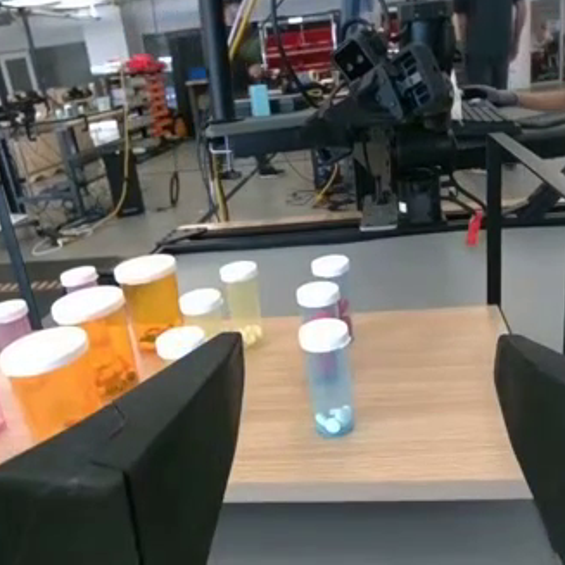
- how far left-right is the white cap at (42, 351) relative to the hand
Give it in centimeters. Round it. Format: JSON Positive means right.
- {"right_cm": -17}
